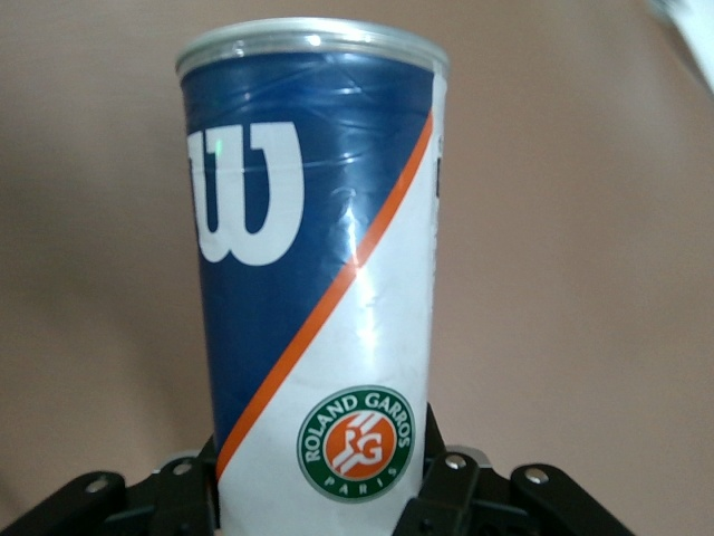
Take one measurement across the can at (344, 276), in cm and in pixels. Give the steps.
Real size ≈ 5.4 cm
Endpoints: (201, 276), (433, 276)
Size in pixels = 433 − 201 = 232 px
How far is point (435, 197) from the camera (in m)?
0.101
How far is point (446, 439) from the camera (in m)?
0.266
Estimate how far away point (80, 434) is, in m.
0.214
